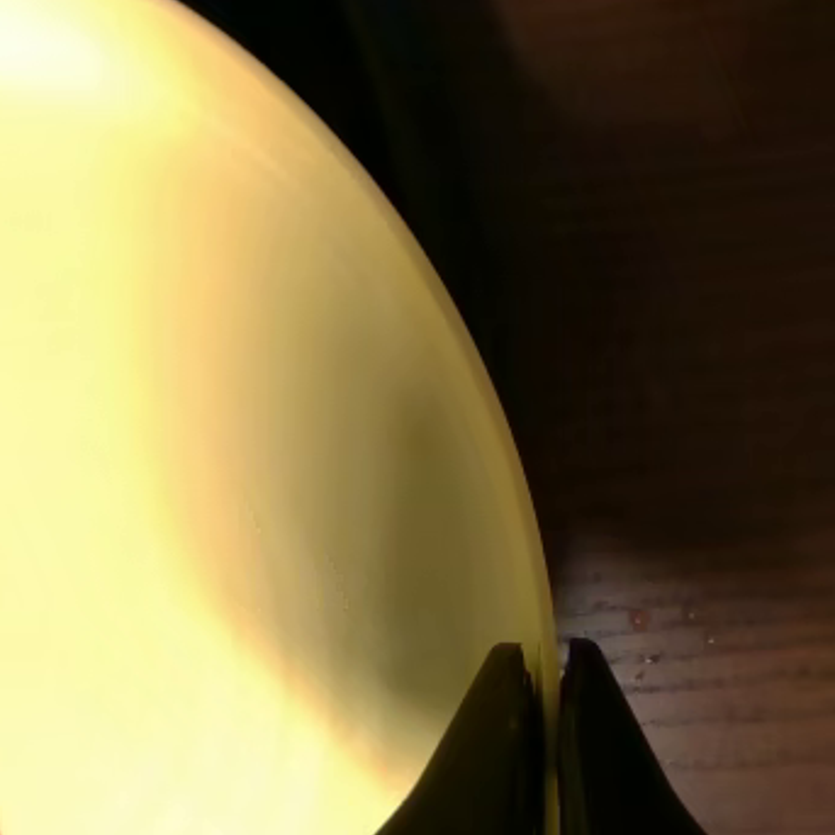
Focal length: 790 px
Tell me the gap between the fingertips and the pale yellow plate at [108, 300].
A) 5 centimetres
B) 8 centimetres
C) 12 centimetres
B
